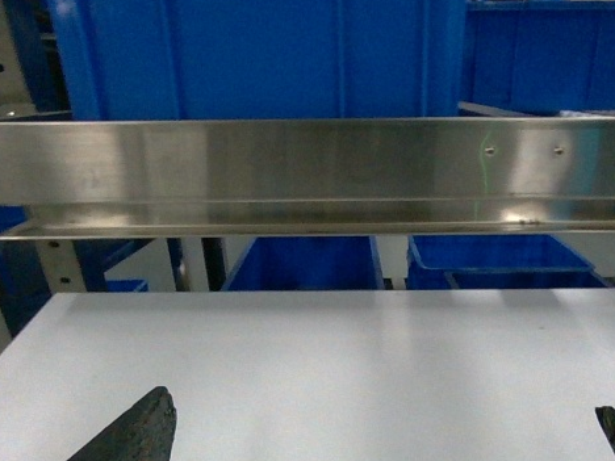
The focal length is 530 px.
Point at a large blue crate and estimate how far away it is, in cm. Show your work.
Position in the image: (255, 38)
Opposite edges: (58, 40), (463, 40)
Size in pixels = 463 - 58 = 405 px
Real size ≈ 32.1 cm
Depth = focal length × real size / size in pixels = 530 × 32.1 / 405 = 42.0 cm
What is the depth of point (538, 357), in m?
0.451
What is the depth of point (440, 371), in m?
0.438
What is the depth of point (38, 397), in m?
0.419
